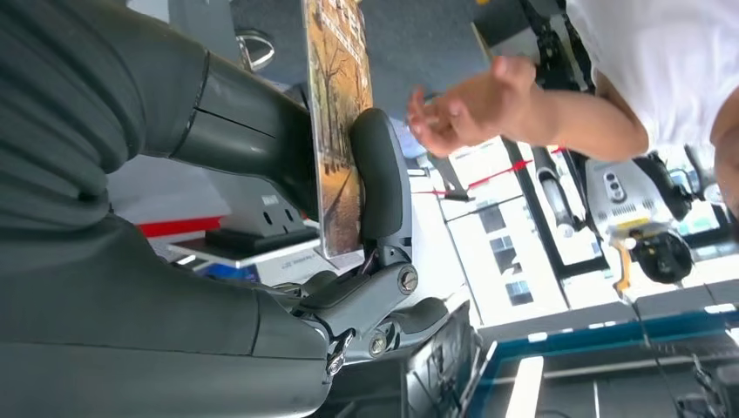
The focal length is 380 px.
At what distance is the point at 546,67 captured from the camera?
1.864 meters

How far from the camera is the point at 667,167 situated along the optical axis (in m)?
1.549

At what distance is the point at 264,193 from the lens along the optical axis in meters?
1.244

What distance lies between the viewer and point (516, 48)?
292.4 cm
